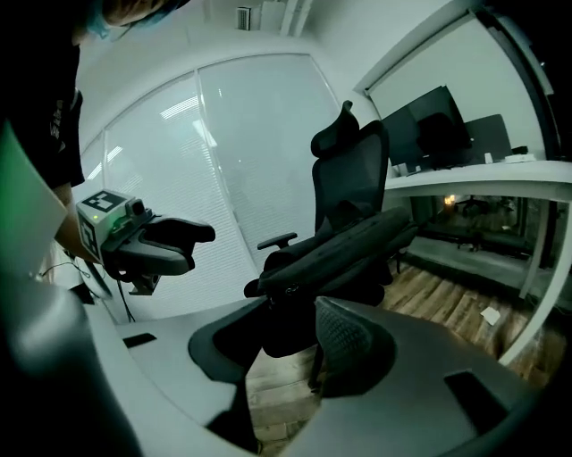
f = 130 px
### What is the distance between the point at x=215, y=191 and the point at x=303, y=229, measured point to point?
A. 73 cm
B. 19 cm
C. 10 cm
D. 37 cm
A

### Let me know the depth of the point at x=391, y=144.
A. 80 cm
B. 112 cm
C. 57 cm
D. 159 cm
A

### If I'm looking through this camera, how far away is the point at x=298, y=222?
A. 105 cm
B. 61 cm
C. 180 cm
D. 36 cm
A

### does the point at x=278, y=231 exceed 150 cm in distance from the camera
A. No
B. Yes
A

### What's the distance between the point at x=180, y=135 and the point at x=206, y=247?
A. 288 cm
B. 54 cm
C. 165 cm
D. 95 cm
D

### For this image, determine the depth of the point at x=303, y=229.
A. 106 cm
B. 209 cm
A

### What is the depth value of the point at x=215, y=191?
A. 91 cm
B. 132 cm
A

